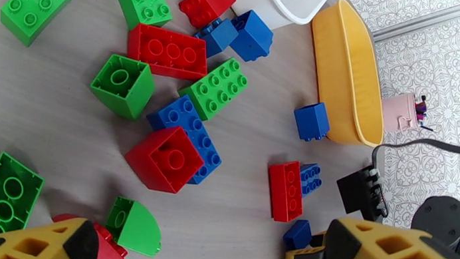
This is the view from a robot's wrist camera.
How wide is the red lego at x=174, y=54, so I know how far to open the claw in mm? 37
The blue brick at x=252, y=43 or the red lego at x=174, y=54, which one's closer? red lego
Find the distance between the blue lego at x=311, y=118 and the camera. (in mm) 337
